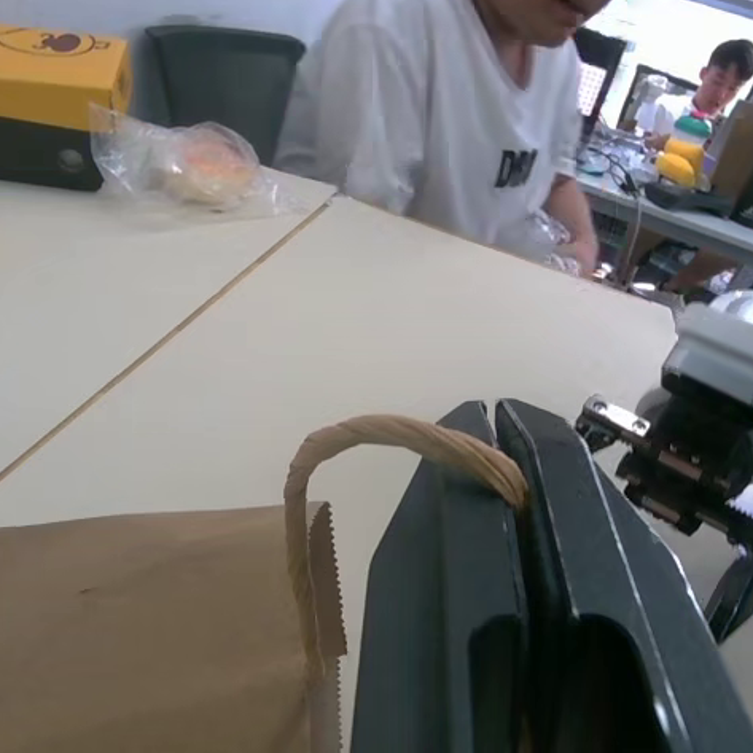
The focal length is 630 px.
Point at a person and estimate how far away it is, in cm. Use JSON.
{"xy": [456, 85], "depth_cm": 80.3}
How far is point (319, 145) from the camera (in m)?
0.84
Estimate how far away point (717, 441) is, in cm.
26.3
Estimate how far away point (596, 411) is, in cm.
29.0
